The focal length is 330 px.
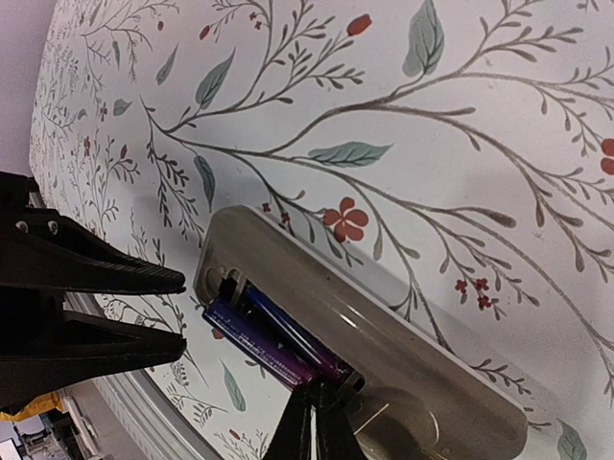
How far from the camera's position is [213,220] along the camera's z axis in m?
0.114

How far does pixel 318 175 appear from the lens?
0.111 metres

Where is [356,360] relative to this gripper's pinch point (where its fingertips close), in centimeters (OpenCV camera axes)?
(1.2, -1.5, -0.7)

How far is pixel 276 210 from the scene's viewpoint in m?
0.123

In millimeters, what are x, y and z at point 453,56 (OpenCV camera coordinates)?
(42, -50, 80)

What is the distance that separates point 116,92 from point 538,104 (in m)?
0.242

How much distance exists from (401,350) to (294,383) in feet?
0.120

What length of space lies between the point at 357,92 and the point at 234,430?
0.603ft

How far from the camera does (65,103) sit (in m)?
0.270

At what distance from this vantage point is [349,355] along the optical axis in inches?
3.42

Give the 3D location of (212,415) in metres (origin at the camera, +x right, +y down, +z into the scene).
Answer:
(-0.059, 0.115, 0.173)

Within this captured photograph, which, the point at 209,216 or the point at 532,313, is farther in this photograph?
the point at 209,216

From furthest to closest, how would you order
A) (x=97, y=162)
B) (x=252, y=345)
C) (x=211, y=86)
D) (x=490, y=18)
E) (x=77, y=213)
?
1. (x=77, y=213)
2. (x=97, y=162)
3. (x=211, y=86)
4. (x=252, y=345)
5. (x=490, y=18)

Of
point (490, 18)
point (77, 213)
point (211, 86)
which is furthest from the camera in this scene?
point (77, 213)

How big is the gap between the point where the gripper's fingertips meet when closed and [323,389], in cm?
1.1

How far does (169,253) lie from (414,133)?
0.139 m

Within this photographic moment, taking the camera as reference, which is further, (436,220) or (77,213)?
(77,213)

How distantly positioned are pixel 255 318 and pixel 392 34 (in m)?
0.103

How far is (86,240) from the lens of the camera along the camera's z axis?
11.5 centimetres

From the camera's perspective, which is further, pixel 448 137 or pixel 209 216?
pixel 209 216

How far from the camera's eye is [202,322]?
0.160 meters

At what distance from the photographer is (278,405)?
13.8 cm

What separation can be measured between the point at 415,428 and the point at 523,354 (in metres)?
0.039

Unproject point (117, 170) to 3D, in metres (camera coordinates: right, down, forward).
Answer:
(-0.131, -0.040, 0.196)

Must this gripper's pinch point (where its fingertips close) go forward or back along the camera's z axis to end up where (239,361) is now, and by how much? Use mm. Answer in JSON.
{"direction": "forward", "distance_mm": 55}

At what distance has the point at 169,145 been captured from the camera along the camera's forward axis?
0.516 feet

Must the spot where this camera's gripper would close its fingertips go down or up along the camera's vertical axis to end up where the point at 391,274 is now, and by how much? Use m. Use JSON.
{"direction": "up", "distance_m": 0.038}
